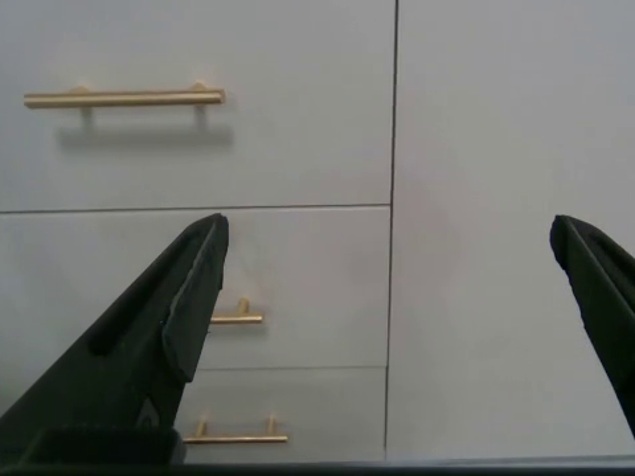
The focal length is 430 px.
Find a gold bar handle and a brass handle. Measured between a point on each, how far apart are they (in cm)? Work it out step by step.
Gold bar handle: at (244, 317), depth ≈ 46.9 cm
Brass handle: at (196, 97), depth ≈ 32.9 cm
Offset in the image plane ≈ 19.5 cm
Depth offset = 46.9 - 32.9 = 14.0 cm
Distance = √(offset in the image plane² + depth offset²) = √(19.5² + 14.0²) = 24.0 cm
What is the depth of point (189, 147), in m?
0.369
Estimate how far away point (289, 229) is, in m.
0.425
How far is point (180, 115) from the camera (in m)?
0.352
